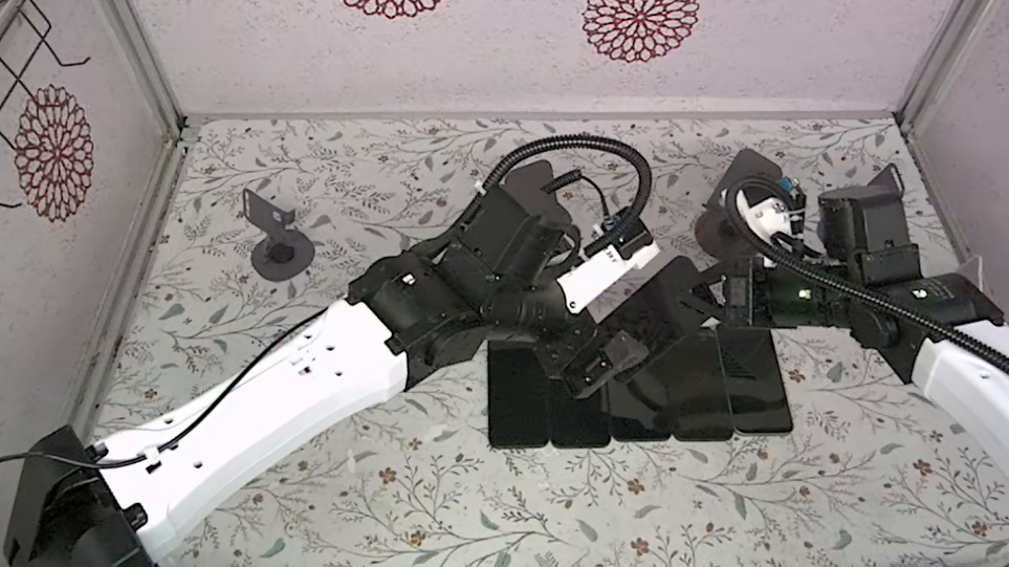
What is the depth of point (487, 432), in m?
0.910
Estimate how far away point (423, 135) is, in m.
1.222
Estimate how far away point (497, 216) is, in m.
0.558
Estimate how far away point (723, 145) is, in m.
1.213
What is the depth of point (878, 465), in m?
0.889
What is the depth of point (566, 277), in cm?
64.9
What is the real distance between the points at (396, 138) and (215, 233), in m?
0.302
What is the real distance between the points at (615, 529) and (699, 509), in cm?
9.6
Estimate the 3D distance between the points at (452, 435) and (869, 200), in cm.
53.5
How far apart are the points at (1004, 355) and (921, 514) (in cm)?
42.2
